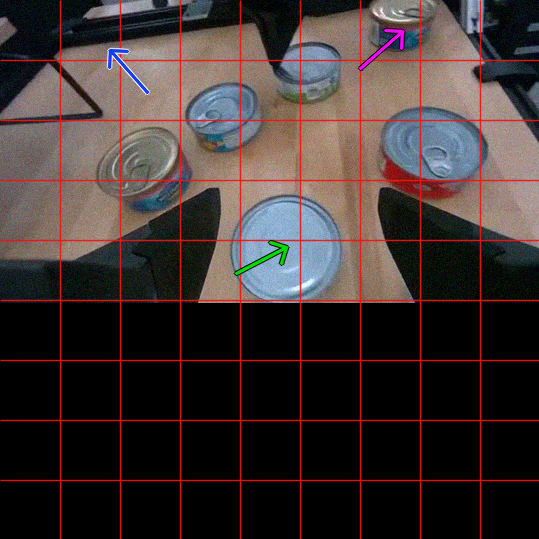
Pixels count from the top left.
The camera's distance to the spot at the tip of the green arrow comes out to 8.3 inches.
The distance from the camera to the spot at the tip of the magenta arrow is 14.4 inches.
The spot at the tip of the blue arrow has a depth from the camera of 21.1 inches.
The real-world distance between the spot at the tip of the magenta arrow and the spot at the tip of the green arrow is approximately 12.7 inches.
